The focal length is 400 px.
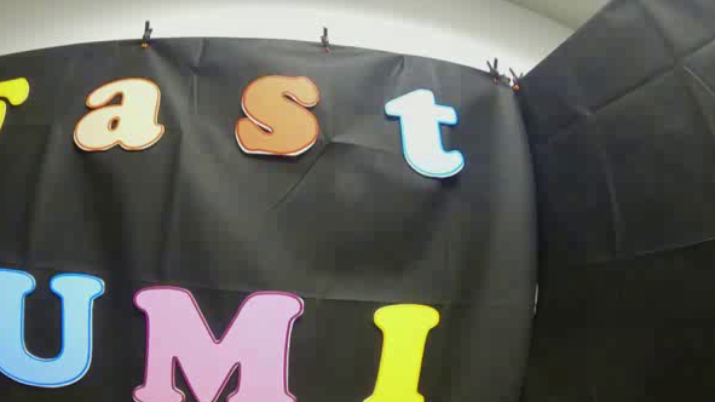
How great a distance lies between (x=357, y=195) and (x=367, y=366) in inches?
14.16

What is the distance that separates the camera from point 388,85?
2.825ft

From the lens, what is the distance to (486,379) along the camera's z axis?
2.410 ft

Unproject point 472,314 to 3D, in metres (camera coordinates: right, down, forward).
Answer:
(0.252, 0.251, 0.758)

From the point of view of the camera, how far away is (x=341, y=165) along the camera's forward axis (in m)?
0.745

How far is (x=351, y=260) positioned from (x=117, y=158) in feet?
1.583

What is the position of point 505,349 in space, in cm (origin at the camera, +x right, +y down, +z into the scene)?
(35.0, 34.5, 76.5)

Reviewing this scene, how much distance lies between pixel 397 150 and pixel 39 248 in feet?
2.429

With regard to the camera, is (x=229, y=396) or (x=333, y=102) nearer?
(x=229, y=396)

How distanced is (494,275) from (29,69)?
1177mm

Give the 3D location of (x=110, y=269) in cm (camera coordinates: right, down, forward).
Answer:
(-42.6, 13.0, 56.6)

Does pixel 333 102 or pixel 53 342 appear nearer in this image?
pixel 53 342

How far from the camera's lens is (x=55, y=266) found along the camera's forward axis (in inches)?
20.86

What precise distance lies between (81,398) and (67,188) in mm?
463

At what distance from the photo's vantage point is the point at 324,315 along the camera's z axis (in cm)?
65.3

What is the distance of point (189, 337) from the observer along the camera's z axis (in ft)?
1.846

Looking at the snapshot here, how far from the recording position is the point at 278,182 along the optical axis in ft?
2.282

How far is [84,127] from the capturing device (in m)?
0.610

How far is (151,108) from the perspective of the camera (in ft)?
2.178

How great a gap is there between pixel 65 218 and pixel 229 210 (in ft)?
1.032
